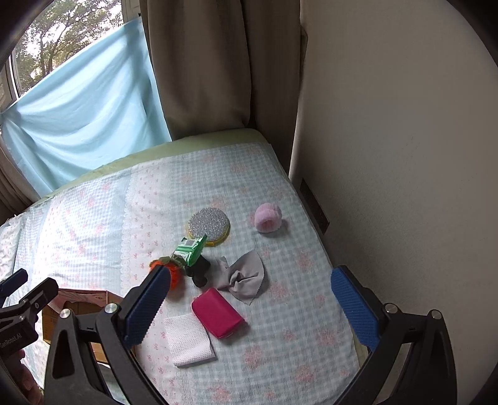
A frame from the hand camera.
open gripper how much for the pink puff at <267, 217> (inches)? approx. 2.6 inches
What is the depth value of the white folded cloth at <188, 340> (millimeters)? approx. 332 millimeters
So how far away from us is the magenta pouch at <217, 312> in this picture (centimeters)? approx. 33.6 centimeters
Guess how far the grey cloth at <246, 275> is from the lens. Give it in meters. approx. 0.406 meters
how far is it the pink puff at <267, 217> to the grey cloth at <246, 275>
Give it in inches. approx. 5.6 inches
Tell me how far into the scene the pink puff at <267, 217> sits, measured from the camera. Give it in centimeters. approx. 43.9 centimeters
